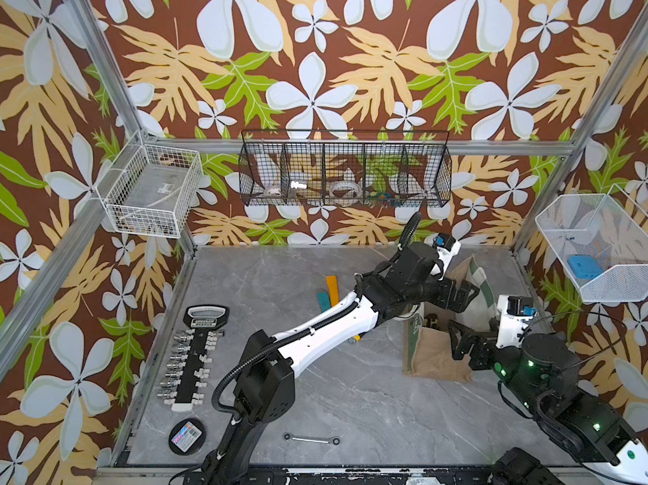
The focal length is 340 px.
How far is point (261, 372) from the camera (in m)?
0.55
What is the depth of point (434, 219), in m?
1.18
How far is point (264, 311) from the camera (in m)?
1.07
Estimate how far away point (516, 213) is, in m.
1.16
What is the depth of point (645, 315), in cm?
73.5
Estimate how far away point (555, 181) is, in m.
1.02
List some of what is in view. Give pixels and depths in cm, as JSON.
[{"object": "blue object in basket", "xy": [584, 267], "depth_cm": 81.8}, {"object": "black wire basket", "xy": [372, 167], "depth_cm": 97.9}, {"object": "socket set rail", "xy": [179, 388], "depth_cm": 89.6}, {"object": "white mesh basket", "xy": [610, 249], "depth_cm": 83.3}]
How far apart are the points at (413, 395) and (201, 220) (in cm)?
87.6
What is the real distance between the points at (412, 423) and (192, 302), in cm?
75.0
